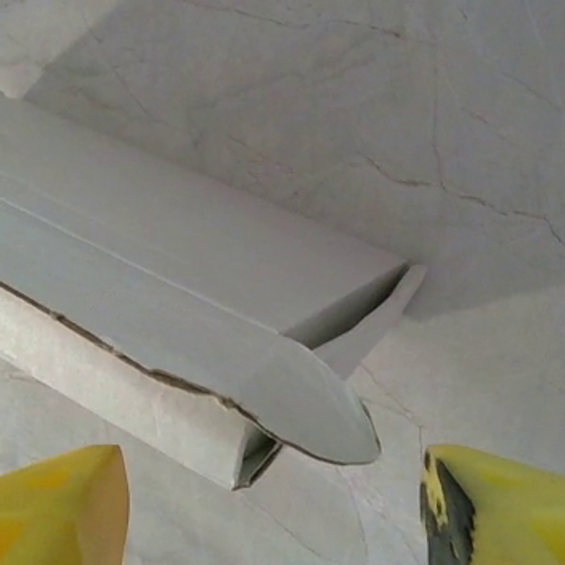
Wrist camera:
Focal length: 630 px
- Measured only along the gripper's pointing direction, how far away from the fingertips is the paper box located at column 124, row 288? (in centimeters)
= 3.8
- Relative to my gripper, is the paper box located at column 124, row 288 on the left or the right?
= left
